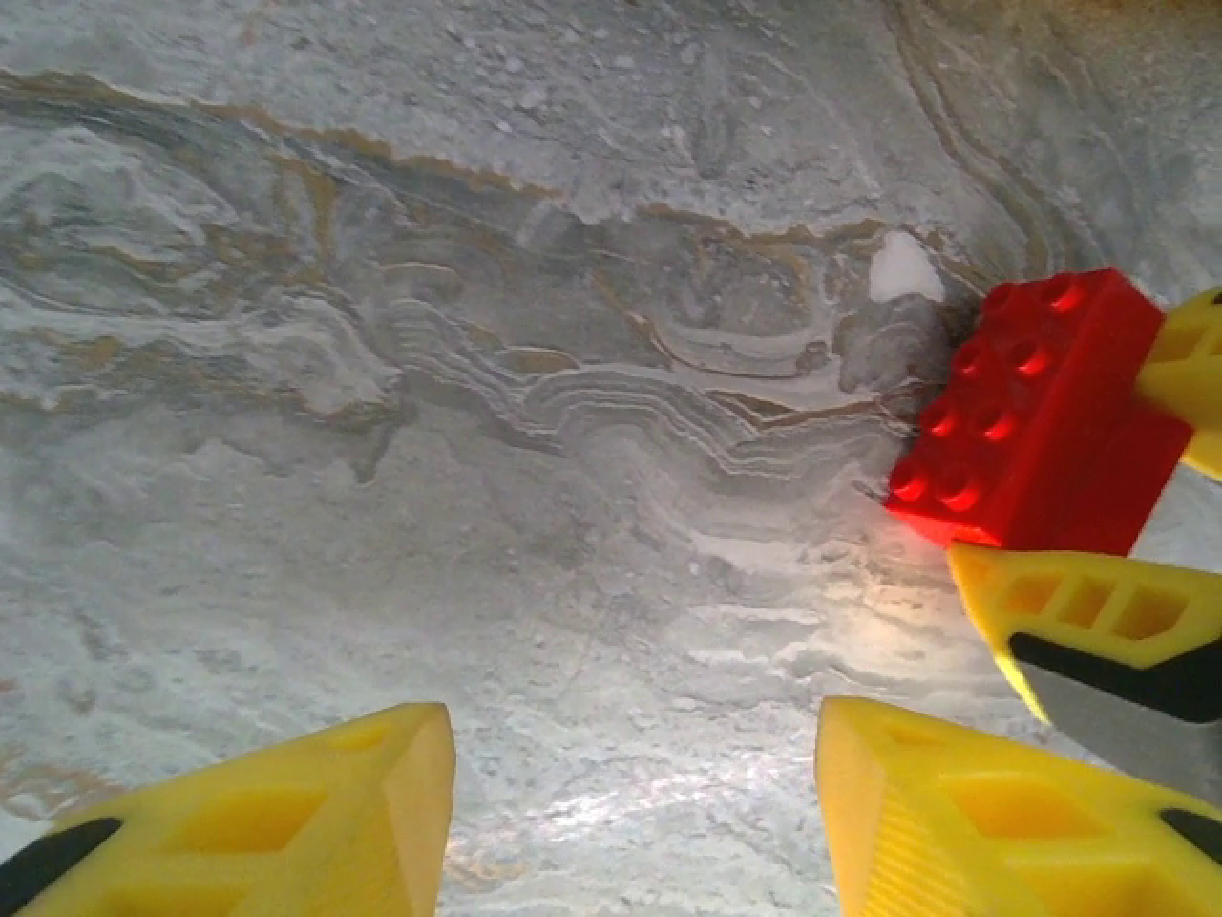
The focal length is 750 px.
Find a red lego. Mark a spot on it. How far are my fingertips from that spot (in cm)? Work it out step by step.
Where the fingertips would meet: at (630, 741), depth ≈ 9.3 cm
Red lego: at (1037, 440), depth ≈ 15.2 cm
Forward = object depth - fingertip depth = 15.2 - 9.3 = 5.9 cm
Right of the fingertips ≈ 8.4 cm
Down from the fingertips ≈ -3.9 cm
Straight-line distance = sqrt(forward^2 + right^2 + down^2) = sqrt(5.9^2 + 8.4^2 + (-3.9)^2) = 11.0 cm
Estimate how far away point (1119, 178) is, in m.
0.203
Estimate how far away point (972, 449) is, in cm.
16.3
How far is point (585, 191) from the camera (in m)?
0.161
